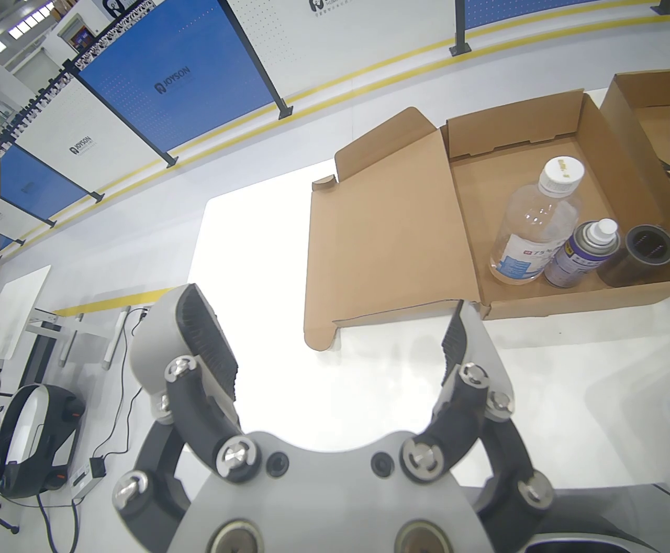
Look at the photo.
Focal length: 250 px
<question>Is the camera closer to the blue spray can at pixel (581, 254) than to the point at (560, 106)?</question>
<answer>Yes.</answer>
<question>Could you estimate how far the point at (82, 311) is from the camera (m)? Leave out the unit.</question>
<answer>2.233</answer>
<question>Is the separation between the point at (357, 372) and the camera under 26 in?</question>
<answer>Yes.</answer>
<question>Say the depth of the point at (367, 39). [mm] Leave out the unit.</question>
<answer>1775</answer>
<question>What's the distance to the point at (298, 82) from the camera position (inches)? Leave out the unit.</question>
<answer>81.4</answer>
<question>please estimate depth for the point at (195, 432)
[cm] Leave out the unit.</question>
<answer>6.9</answer>
